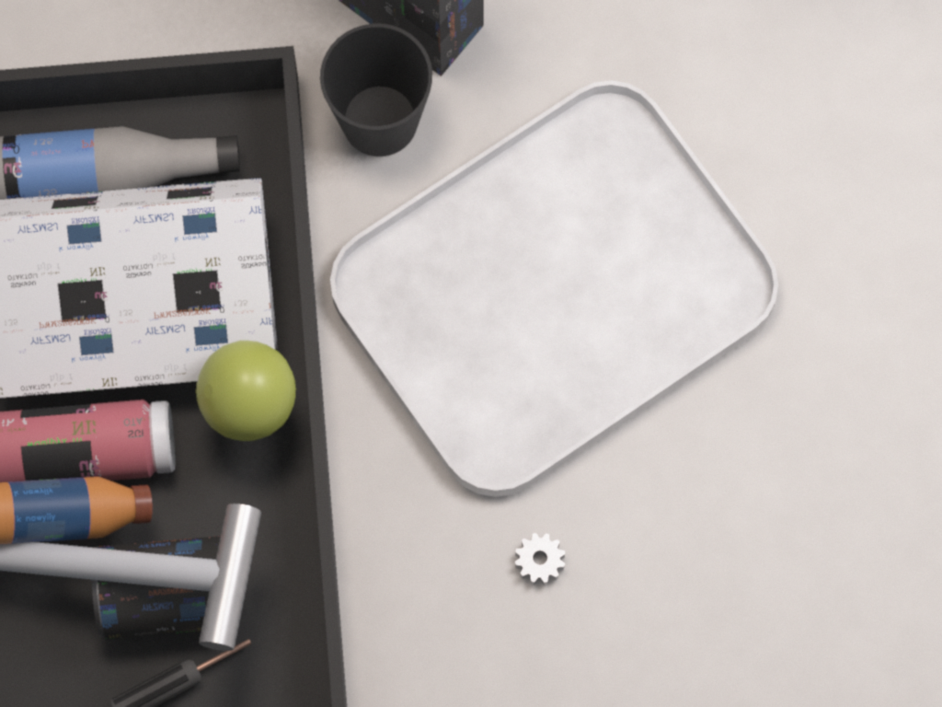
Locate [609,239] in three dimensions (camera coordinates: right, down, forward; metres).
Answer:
(0.115, -0.094, 2.738)

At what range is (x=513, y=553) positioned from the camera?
2.671m

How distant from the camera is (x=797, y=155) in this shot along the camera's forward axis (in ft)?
9.058

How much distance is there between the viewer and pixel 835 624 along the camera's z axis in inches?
104.52

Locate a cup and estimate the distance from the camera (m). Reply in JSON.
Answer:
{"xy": [376, 86], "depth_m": 2.773}

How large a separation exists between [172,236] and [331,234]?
0.175m

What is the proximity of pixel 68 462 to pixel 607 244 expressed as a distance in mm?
481

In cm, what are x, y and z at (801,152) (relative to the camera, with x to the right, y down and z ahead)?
(27.7, -16.8, 276.1)

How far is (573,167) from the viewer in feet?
9.039

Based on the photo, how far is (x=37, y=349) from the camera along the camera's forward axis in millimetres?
2637

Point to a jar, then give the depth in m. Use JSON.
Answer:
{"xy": [87, 442], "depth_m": 2.629}

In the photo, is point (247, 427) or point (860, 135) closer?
point (247, 427)

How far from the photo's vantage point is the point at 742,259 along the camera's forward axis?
2734mm

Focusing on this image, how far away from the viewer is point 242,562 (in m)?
2.534

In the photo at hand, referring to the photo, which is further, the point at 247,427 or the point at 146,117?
the point at 146,117

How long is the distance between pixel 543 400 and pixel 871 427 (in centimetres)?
26.9

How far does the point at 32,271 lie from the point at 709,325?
0.555 meters

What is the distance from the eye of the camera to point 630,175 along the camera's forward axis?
108.39 inches
